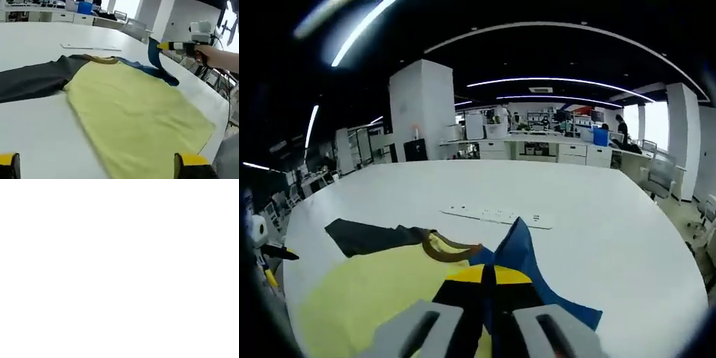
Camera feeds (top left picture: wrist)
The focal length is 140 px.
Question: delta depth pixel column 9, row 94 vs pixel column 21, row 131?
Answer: 4.3 centimetres

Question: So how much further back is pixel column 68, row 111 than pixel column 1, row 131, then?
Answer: 9.0 centimetres

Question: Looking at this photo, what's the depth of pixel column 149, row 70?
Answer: 52.9 centimetres

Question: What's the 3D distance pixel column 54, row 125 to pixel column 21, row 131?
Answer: 5.4 centimetres

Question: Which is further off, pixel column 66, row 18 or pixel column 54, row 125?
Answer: pixel column 66, row 18

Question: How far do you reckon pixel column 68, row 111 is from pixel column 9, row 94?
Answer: 12.1 centimetres

